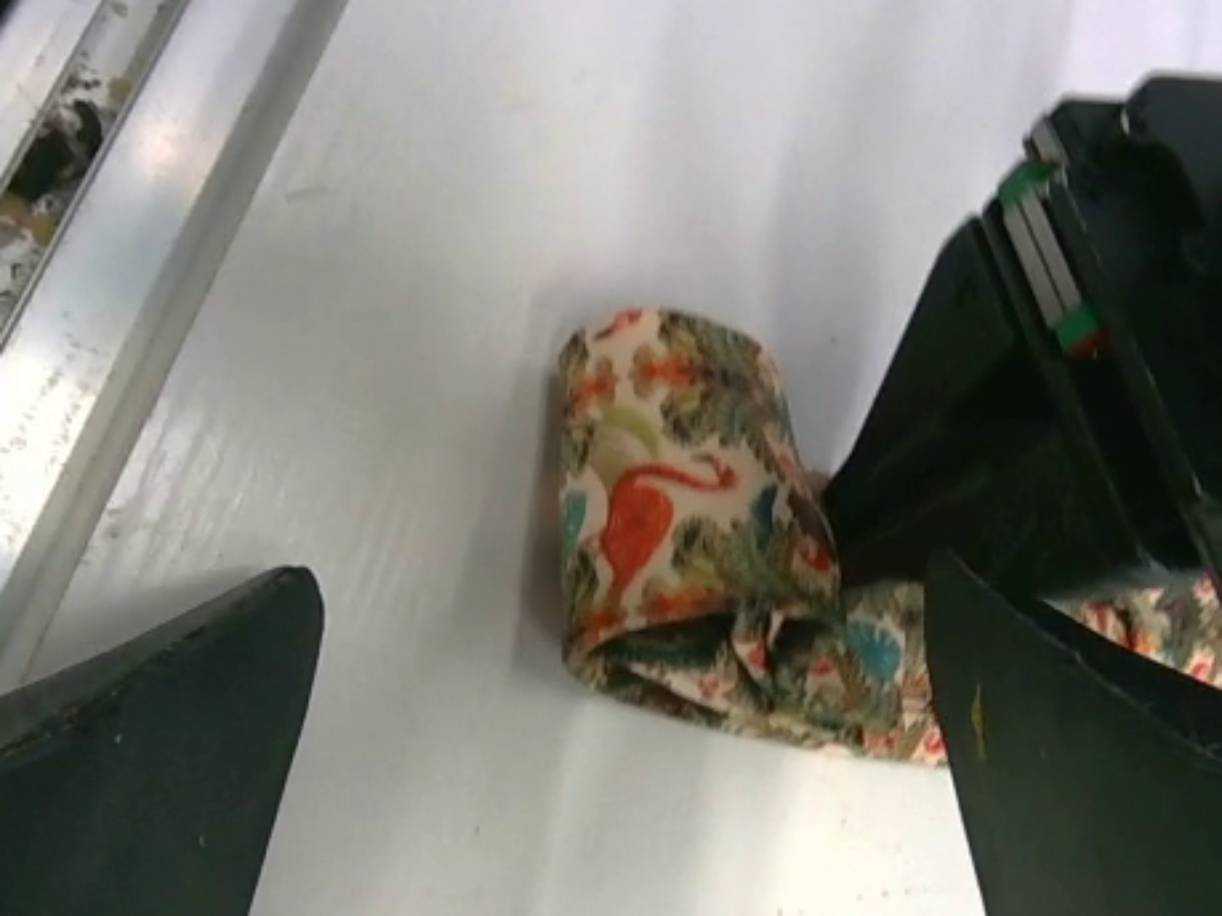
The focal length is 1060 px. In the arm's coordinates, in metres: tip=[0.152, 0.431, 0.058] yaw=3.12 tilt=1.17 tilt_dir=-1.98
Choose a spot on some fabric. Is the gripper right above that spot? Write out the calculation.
Fabric: at (712, 611)
Spot straight below the gripper: (487, 587)
Error right in the picture ≈ 0.017 m
Error up in the picture ≈ -0.004 m
Picture right, in the arm's axes = (cos(yaw), sin(yaw)) = (cos(3.12), sin(3.12)) = (-1.000, 0.022)
Picture up, in the arm's axes = (-sin(yaw), cos(yaw)) = (-0.022, -1.000)
Move = error right × picture right + error up × picture up = 0.017 × (-1.000, 0.022) + (-0.004) × (-0.022, -1.000) = (-0.017, 0.004) m
New position = tip + move = (0.152, 0.431) + (-0.017, 0.004) = (0.135, 0.435) m
Distance to move = √((-0.017)² + 0.004²) = 0.017 m
Lined up (within 0.02 m)? 0.017 < 0.02, so yes
